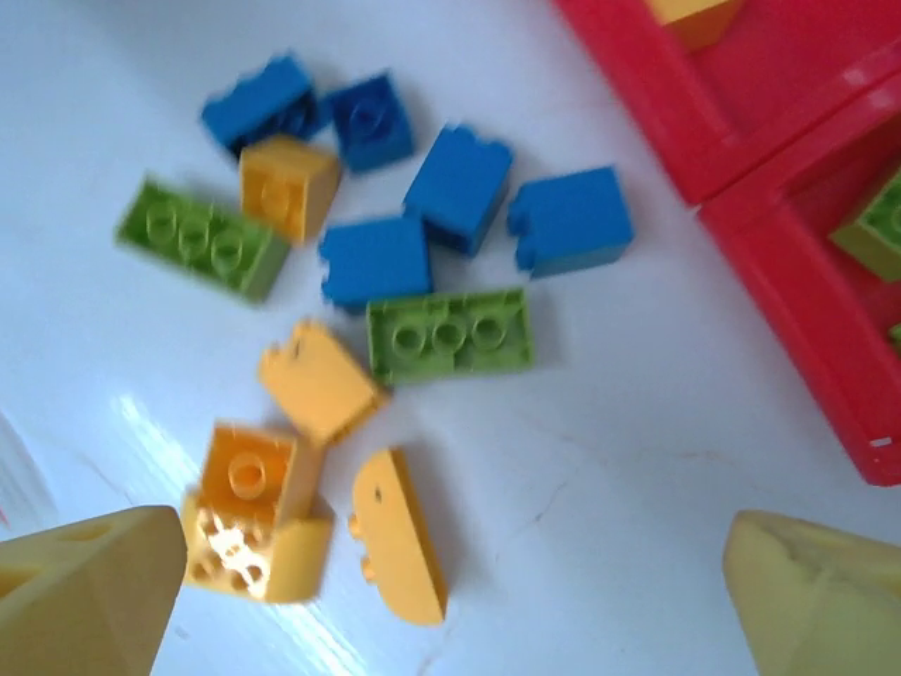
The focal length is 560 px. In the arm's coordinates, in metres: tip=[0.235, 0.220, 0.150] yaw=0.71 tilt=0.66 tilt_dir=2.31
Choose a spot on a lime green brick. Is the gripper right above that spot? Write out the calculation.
Lime green brick: at (870, 238)
Where the gripper would land: (461, 481)
Error right in the picture ≈ 0.161 m
Error up in the picture ≈ 0.095 m
Picture right, in the arm's axes = (cos(yaw), sin(yaw)) = (cos(0.71), sin(0.71)) = (0.758, 0.652)
Picture up, in the arm's axes = (-sin(yaw), cos(yaw)) = (-0.652, 0.758)
Move = error right * picture right + error up * picture up = 0.161 * (0.758, 0.652) + 0.095 * (-0.652, 0.758) = (0.060, 0.177) m
New position = tip + move = (0.235, 0.220) + (0.060, 0.177) = (0.295, 0.397) m
Distance to move = sqrt(0.060^2 + 0.177^2) = 0.187 m
Lined up (within 0.02 m)? 0.187 >= 0.02, so no
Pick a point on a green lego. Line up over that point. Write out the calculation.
Green lego: at (223, 247)
Where the gripper would land: (461, 481)
Error right in the picture ≈ -0.101 m
Error up in the picture ≈ 0.096 m
Picture right, in the arm's axes = (cos(yaw), sin(yaw)) = (cos(0.71), sin(0.71)) = (0.758, 0.652)
Picture up, in the arm's axes = (-sin(yaw), cos(yaw)) = (-0.652, 0.758)
Move = error right * picture right + error up * picture up = -0.101 * (0.758, 0.652) + 0.096 * (-0.652, 0.758) = (-0.139, 0.007) m
New position = tip + move = (0.235, 0.220) + (-0.139, 0.007) = (0.096, 0.227) m
Distance to move = sqrt((-0.139)^2 + 0.007^2) = 0.139 m
Lined up already (within 0.02 m)? 0.139 >= 0.02, so no
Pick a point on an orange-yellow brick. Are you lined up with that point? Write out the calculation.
Orange-yellow brick: at (289, 176)
Where the gripper would land: (461, 481)
Error right in the picture ≈ -0.071 m
Error up in the picture ≈ 0.122 m
Picture right, in the arm's axes = (cos(yaw), sin(yaw)) = (cos(0.71), sin(0.71)) = (0.758, 0.652)
Picture up, in the arm's axes = (-sin(yaw), cos(yaw)) = (-0.652, 0.758)
Move = error right * picture right + error up * picture up = -0.071 * (0.758, 0.652) + 0.122 * (-0.652, 0.758) = (-0.133, 0.046) m
New position = tip + move = (0.235, 0.220) + (-0.133, 0.046) = (0.102, 0.266) m
Distance to move = sqrt((-0.133)^2 + 0.046^2) = 0.141 m
Lined up (within 0.02 m)? 0.141 >= 0.02, so no
